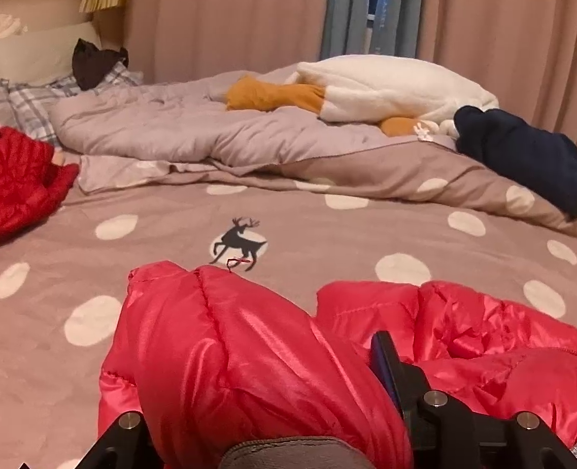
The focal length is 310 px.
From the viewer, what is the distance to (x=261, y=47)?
3.831ft

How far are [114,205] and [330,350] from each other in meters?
0.483

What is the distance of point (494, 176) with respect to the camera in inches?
18.59

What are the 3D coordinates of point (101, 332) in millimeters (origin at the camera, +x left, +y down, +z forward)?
(181, 86, 250)

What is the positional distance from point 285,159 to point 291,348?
457 mm

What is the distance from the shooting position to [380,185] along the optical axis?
1.538ft

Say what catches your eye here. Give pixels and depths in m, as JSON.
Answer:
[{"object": "red jacket", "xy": [486, 344], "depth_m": 0.161}]

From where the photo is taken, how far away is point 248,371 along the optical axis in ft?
0.222

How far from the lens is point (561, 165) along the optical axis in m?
0.424

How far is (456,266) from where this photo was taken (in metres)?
0.348

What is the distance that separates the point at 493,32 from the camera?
86.8cm

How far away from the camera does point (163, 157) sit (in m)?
0.596

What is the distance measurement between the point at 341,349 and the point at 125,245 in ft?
1.186

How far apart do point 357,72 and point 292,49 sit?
68.3cm

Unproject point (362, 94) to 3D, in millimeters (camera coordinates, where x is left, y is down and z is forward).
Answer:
(-149, -304, 613)

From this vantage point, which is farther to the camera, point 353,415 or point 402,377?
point 402,377

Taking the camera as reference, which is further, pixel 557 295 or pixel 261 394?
pixel 557 295

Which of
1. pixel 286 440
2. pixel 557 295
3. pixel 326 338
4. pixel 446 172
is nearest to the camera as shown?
pixel 286 440
